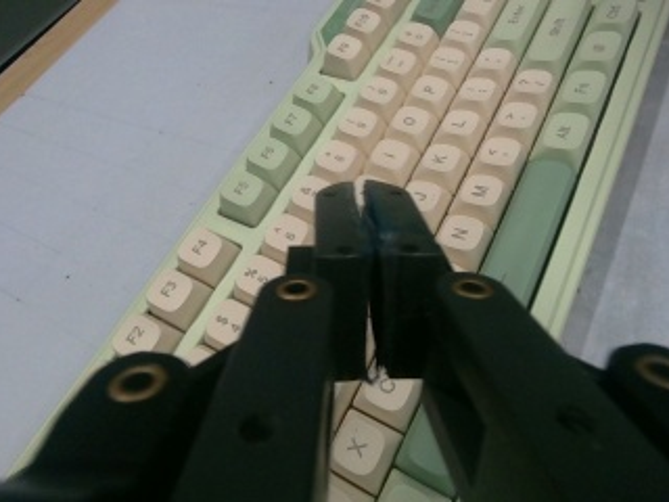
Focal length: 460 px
Input: Please give distance of the keyboard @ (433, 103) from the surface at (279, 189).
Output: approximately 2.9 inches
Input: Please give distance of the surface at (356, 450) from the surface at (178, 304).
Output: approximately 3.1 inches
Input: Please give distance of the surface at (335, 70) from the surface at (492, 333).
Output: approximately 6.8 inches
Input: Please give distance of the surface at (120, 95) from the surface at (331, 61).
Output: approximately 6.9 inches
Input: Say the depth of the surface at (356, 450).
Output: approximately 5.0 inches
